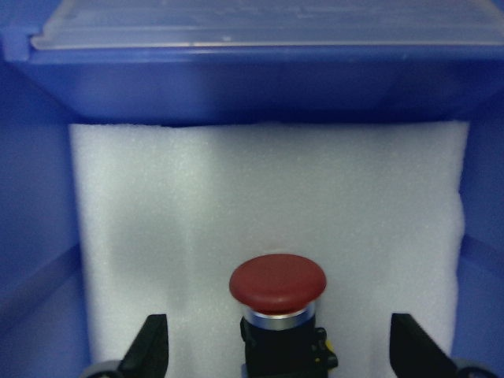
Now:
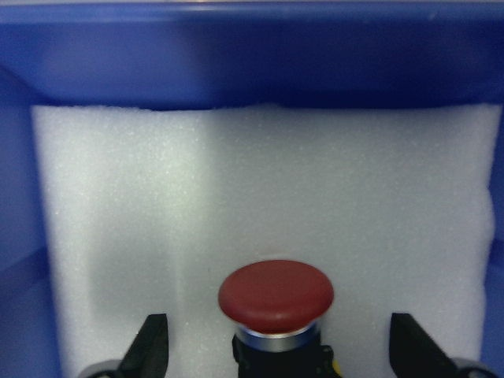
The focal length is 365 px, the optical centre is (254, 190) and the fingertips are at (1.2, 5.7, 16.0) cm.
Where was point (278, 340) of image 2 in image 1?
[280, 320]
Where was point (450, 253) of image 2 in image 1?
[427, 248]
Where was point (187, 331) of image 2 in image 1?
[200, 316]
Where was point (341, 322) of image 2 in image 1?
[333, 307]
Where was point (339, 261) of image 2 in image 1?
[331, 254]
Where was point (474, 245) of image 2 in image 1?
[447, 240]
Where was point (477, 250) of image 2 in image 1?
[450, 245]
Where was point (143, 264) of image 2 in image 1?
[163, 258]
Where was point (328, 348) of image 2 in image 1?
[322, 329]
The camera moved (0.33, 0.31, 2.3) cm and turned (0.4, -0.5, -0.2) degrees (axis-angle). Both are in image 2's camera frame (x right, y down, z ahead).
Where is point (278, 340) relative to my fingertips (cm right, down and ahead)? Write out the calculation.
Same point in image 1: (280, 320)
Lens distortion: small
Without the rotation = (280, 320) rotated by (-0.4, 0.5, 0.2) degrees = (283, 323)
Disparity in y = 323 - 340 = -17 px
Pixels from centre = 323 - 190 = 133 px
Depth = (focal length * move down - pixels from centre * move ahead) / disparity = (365 * 0.31 - 133 * 2.3) / (-17) = (113.15 - 305.9) / (-17) = -192.75 / (-17) = 11.3 cm
Right of the camera = (x - centre x) * depth / focal length = (278 - 254) * 11.3 / 365 = 0.7 cm
Down from the camera = (y - centre y) * depth / focal length = (340 - 190) * 11.3 / 365 = 4.6 cm
From the fingertips = (right, down, depth) - fingertips = (0.7, 4.6, 11.3) - (1.2, 5.7, 16.0) = (-0.5, -1.1, -4.7) cm
Between the fingers? maybe
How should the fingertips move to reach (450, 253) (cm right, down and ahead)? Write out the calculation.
Same point in image 1: (427, 248)
Lens distortion: small
Without the rotation = (427, 248) rotated by (-0.4, 0.5, 0.2) degrees = (431, 251)
Disparity in x = 431 - 450 = -19 px
Pixels from centre = 431 - 254 = 177 px
Depth = (focal length * move right - pixels from centre * move ahead) / disparity = (365 * 0.33 - 177 * 2.3) / (-19) = (120.45 - 407.1) / (-19) = -286.65 / (-19) = 15.1 cm
Right of the camera = (x - centre x) * depth / focal length = (450 - 254) * 15.1 / 365 = 8.1 cm
Down from the camera = (y - centre y) * depth / focal length = (253 - 190) * 15.1 / 365 = 2.6 cm
From the fingertips = (right, down, depth) - fingertips = (8.1, 2.6, 15.1) - (1.2, 5.7, 16.0) = (6.9, -3.1, -0.9) cm
Between the fingers? no
